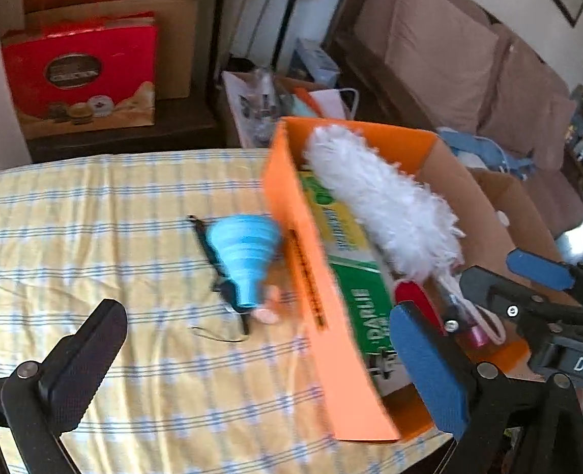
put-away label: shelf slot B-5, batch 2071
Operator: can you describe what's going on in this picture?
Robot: a dark gripper is reaching over a table covered with a pale checked cloth, where a few small items lie in a little group. next to them is an open box with some fluffy white stuff and other bits inside. more boxes and some furniture are in the background.
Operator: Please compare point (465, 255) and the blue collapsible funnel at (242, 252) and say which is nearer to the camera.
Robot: blue collapsible funnel at (242, 252)
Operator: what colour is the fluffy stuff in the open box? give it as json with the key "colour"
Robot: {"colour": "white"}
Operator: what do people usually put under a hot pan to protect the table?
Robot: a trivet or heat mat
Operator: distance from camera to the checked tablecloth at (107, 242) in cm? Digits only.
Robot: 26.5
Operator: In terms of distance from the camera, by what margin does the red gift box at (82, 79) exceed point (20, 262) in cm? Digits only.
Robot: 21.4
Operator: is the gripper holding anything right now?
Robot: no, nothing
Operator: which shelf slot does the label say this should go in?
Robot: it should go in shelf slot B-5.
